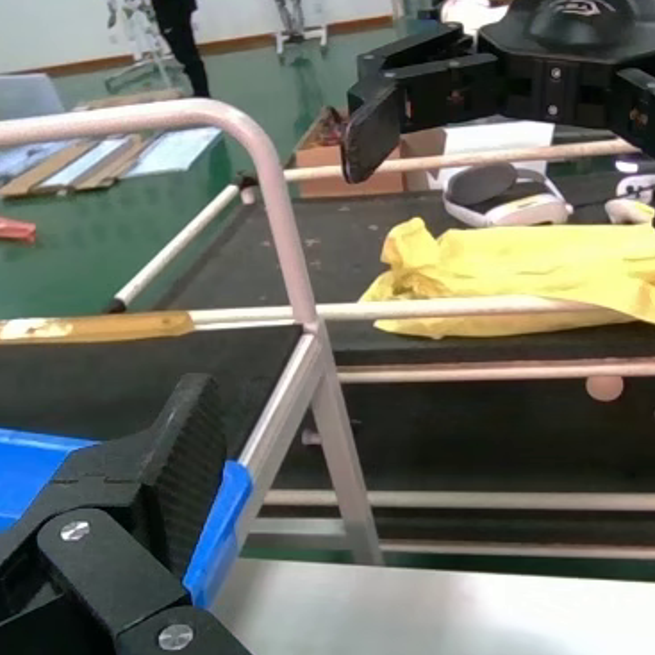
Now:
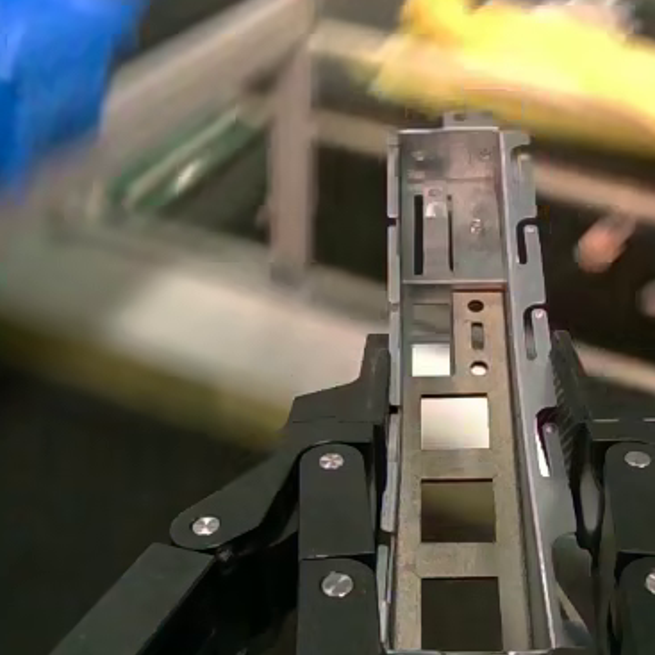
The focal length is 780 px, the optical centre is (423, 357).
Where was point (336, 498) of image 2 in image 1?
on the gripper
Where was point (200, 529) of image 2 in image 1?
on the gripper
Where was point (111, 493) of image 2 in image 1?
out of view
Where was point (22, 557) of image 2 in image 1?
out of view
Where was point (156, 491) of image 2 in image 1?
out of view
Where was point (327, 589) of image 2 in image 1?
on the gripper
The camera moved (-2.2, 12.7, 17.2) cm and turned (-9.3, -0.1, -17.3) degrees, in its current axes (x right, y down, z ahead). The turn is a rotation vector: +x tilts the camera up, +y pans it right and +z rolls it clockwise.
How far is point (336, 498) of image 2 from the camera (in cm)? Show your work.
In image 1: it moves with the camera, so can't triangulate
Estimated depth: about 11.5 cm
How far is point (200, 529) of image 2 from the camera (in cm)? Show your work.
In image 1: it moves with the camera, so can't triangulate
Estimated depth: about 11.1 cm
